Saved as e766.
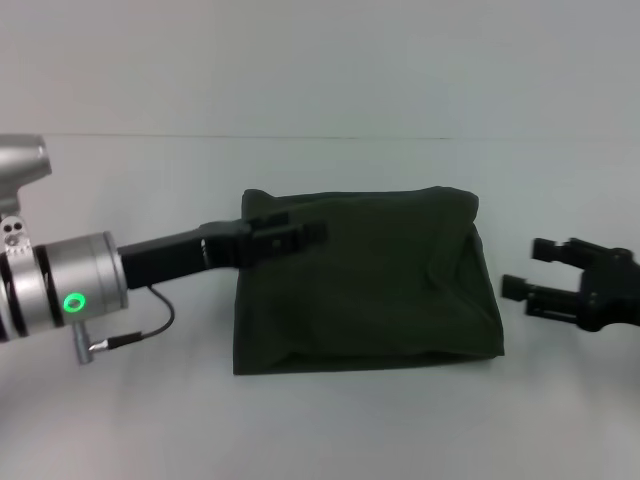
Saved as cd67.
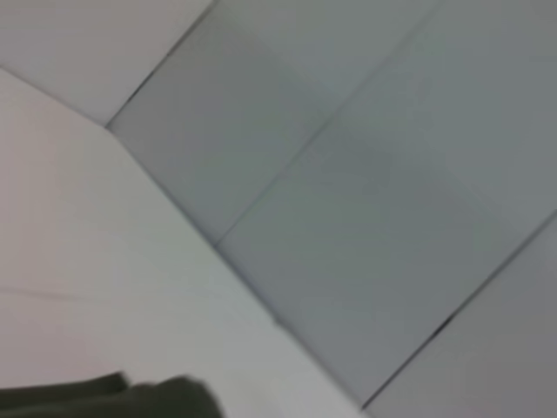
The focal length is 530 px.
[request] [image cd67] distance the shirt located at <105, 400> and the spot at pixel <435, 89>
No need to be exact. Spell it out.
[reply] Sixty-three centimetres
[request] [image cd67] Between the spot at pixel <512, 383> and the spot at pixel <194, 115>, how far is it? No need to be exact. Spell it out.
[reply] Sixty-six centimetres
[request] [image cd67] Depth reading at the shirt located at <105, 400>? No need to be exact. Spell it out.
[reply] Thirty-six centimetres
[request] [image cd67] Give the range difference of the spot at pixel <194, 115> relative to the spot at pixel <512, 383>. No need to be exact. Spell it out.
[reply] Twenty-nine centimetres
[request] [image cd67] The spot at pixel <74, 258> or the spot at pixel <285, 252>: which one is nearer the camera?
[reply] The spot at pixel <74, 258>
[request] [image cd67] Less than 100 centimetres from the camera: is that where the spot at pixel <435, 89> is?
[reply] Yep
